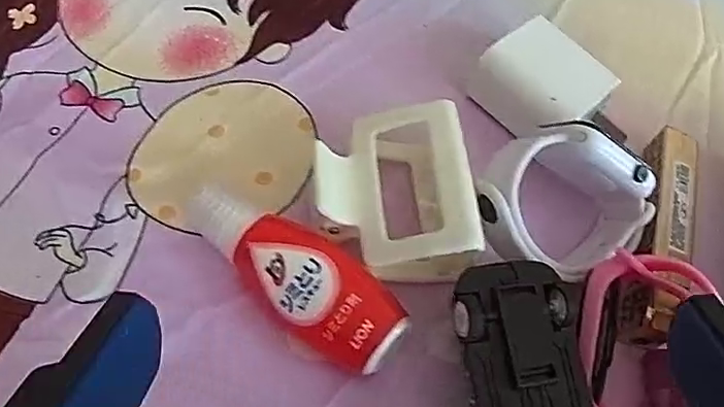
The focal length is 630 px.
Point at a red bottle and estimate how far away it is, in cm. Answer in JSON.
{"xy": [318, 290], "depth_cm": 16.7}
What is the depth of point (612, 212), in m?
0.211
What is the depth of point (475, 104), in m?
0.238
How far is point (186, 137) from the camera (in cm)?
21.1
